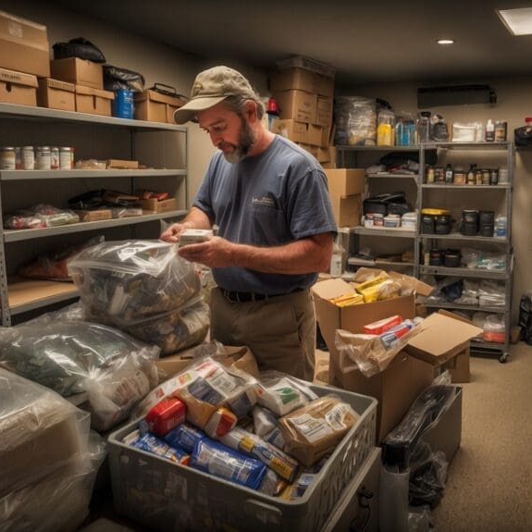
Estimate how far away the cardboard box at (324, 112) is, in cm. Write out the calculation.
Opposite edges: (325, 96), (323, 126)
Actual size ≈ 25.7 cm
Size in the image = √((325 − 323)² + (126 − 96)²) = 30 px
Focal length ≈ 550 px
Distance = focal length × actual size ÷ size in the image = 550 × 25.7 ÷ 30 = 471.2 cm
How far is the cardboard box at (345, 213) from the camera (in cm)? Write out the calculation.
Opposite edges: (347, 196), (347, 227)
Actual size ≈ 27.9 cm
Size in the image = 227 − 196 = 31 px
Distance = focal length × actual size ÷ size in the image = 550 × 27.9 ÷ 31 = 495.0 cm
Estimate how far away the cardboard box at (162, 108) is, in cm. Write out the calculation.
Opposite edges: (137, 94), (184, 103)
Actual size ≈ 27.3 cm
Size in the image = √((184 − 137)² + (103 − 94)²) = 48 px
Distance = focal length × actual size ÷ size in the image = 550 × 27.3 ÷ 48 = 312.8 cm
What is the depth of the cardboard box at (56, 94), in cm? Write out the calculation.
Opposite edges: (36, 95), (75, 95)
Actual size ≈ 17.6 cm
Size in the image = 75 − 36 = 39 px
Distance = focal length × actual size ÷ size in the image = 550 × 17.6 ÷ 39 = 248.2 cm
